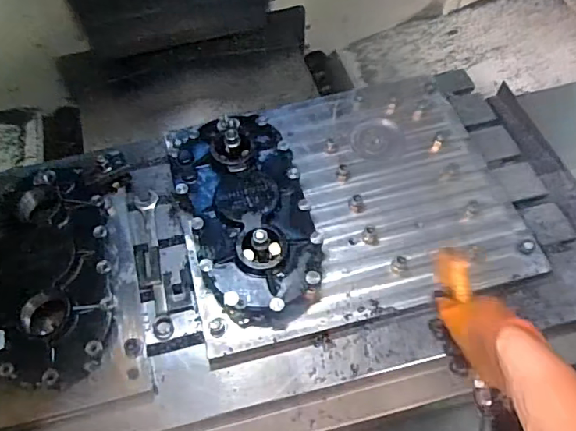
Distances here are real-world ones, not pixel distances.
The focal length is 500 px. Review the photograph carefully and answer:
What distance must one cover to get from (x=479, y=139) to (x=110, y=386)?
0.84 metres

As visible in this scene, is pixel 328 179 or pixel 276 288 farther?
pixel 328 179

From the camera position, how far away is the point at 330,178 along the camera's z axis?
3.301 feet

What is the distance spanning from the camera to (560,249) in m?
0.88

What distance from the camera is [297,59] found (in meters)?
1.72

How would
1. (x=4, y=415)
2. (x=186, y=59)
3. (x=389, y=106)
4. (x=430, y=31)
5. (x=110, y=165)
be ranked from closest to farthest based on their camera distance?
(x=4, y=415) < (x=110, y=165) < (x=389, y=106) < (x=186, y=59) < (x=430, y=31)

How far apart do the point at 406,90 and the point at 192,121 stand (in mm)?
823

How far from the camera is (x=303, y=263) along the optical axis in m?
0.85

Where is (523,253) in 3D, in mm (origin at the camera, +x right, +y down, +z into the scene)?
(386, 63, 869)

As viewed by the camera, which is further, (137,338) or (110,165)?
(110,165)

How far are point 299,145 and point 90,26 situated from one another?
0.93m

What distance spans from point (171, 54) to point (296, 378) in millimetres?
1228

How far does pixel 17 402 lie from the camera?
0.77 meters

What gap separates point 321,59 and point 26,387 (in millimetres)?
1594

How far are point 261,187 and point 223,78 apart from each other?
92.1 centimetres

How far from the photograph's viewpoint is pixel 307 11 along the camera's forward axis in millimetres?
1819

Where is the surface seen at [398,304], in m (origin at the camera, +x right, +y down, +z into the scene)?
(0.183, 0.150, 0.867)

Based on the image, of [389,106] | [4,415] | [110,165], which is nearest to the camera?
[4,415]

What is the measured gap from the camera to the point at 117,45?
5.191 feet

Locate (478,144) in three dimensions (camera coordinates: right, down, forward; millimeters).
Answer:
(377, -142, 1041)

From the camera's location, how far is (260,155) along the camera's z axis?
0.94m

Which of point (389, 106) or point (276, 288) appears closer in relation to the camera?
point (276, 288)

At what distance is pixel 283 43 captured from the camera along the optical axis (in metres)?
1.71
